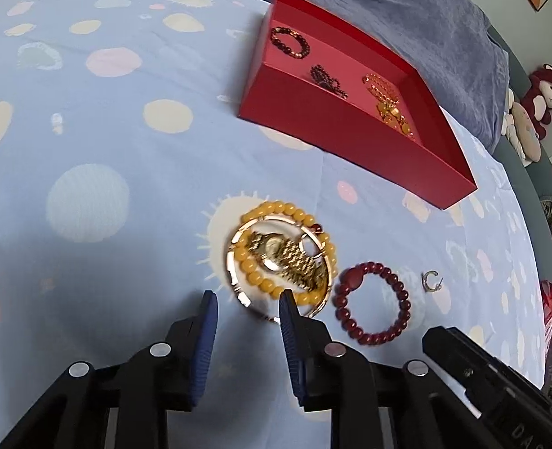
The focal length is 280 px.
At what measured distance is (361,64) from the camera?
348 millimetres

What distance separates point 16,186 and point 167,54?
0.531ft

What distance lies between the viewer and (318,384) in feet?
0.227

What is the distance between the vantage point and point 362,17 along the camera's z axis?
2.385 feet

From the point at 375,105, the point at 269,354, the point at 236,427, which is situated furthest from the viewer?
the point at 375,105

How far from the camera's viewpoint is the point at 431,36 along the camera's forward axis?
89.7cm

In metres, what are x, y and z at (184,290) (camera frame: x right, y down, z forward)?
(-0.042, 0.031, 0.122)

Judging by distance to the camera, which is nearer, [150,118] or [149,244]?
[149,244]

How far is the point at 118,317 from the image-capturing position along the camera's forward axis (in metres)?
0.103

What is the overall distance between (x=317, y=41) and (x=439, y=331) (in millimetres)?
367

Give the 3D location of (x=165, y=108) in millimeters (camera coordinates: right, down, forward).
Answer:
(-72, -78, 163)

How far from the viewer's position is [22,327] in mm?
77

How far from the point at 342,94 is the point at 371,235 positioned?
0.466ft

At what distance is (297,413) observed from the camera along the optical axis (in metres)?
0.118

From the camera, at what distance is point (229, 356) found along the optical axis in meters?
0.118

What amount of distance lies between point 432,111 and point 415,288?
24.7 cm

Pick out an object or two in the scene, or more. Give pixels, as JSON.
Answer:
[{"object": "red-and-white stuffed toy", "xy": [548, 90]}]

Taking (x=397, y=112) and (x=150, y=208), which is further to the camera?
(x=397, y=112)
